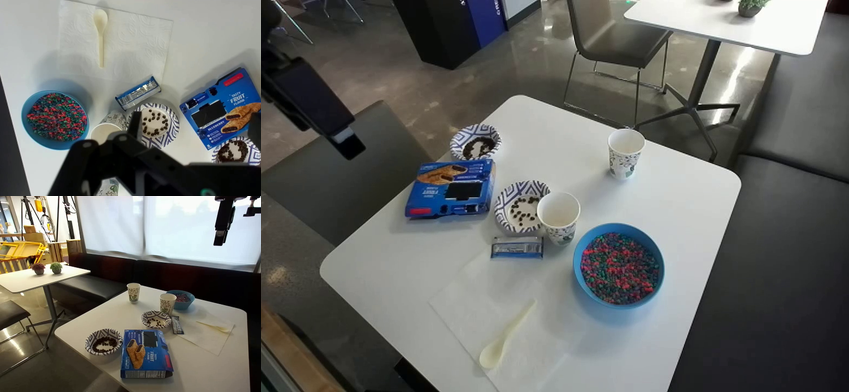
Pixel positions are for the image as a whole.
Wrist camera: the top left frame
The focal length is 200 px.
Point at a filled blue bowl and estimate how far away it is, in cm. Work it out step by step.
Pixel: (47, 144)
Edges: (29, 135), (79, 103)
Size in the image = √((79 - 29)² + (135 - 103)²) = 59 px
Actual size ≈ 16.2 cm
Distance = focal length · actual size / size in the image = 200 · 16.2 / 59 = 54.9 cm
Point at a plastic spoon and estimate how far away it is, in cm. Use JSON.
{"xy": [101, 36], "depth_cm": 50.9}
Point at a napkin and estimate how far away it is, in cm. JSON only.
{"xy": [136, 46], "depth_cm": 52.2}
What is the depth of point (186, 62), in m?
0.538
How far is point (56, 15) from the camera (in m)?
0.495
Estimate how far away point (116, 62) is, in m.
0.537
